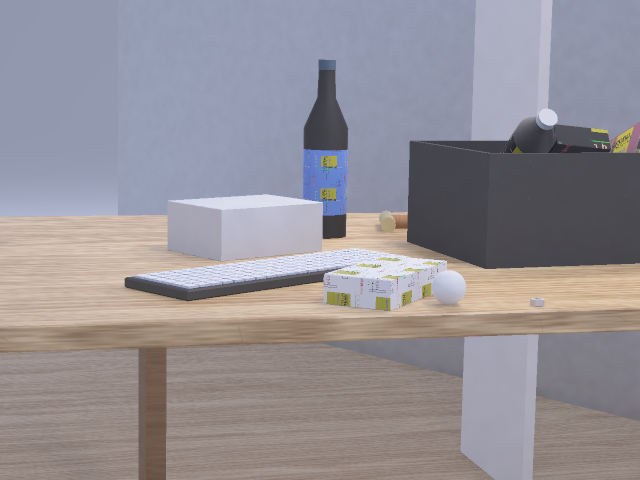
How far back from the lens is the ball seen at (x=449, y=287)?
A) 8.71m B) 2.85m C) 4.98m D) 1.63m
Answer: D
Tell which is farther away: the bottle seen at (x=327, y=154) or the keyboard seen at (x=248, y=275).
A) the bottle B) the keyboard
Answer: A
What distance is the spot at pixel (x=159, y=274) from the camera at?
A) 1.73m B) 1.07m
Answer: A
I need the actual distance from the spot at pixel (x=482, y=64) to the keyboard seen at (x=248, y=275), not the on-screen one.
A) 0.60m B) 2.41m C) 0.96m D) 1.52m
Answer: B
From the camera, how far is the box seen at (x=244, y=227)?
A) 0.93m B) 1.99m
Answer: B
